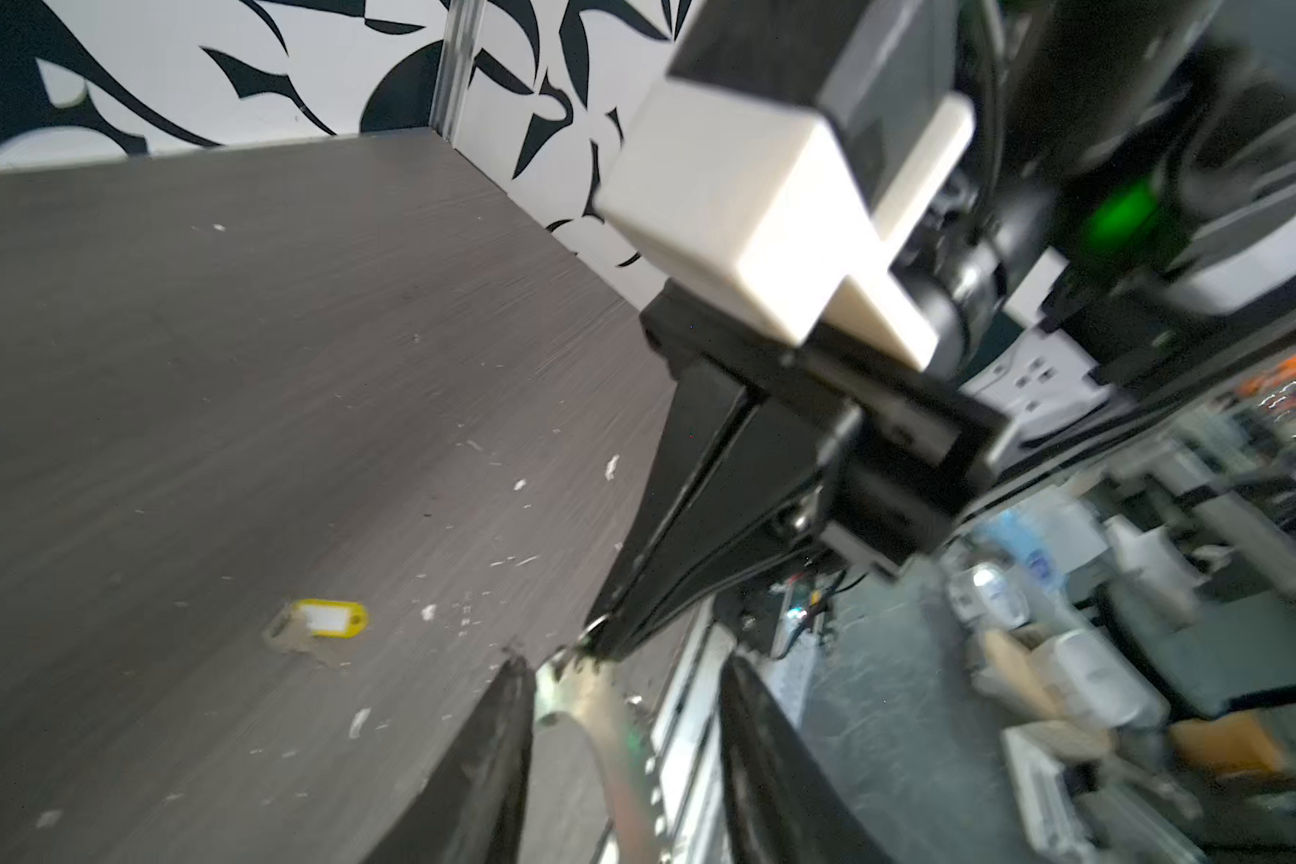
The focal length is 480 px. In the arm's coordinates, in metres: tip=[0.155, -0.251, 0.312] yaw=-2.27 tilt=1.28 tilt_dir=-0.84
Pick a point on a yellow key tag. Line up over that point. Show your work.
Yellow key tag: at (322, 621)
Where the gripper would land: (404, 852)
Error right in the image ≈ -0.088 m
Error up in the image ≈ 0.110 m
Image right, in the arm's axes = (cos(yaw), sin(yaw)) = (cos(-2.27), sin(-2.27)) = (-0.644, -0.765)
Image up, in the arm's axes = (-sin(yaw), cos(yaw)) = (0.765, -0.644)
Move = error right × image right + error up × image up = -0.088 × (-0.644, -0.765) + 0.110 × (0.765, -0.644) = (0.141, -0.004) m
New position = tip + move = (0.155, -0.251) + (0.141, -0.004) = (0.296, -0.255) m
Length of the move = √(0.141² + (-0.004)²) = 0.141 m
Lined up before the move (within 0.02 m)? 0.141 ≥ 0.02, so no
